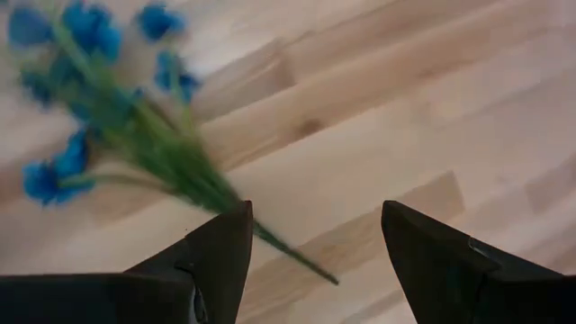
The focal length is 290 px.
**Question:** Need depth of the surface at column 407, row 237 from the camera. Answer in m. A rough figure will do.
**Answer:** 0.09

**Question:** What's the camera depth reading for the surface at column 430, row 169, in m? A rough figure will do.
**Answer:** 0.29

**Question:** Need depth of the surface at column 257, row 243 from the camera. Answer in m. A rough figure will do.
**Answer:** 0.26

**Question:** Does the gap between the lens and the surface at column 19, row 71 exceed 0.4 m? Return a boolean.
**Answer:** false

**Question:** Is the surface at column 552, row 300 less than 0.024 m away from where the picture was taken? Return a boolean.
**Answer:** false

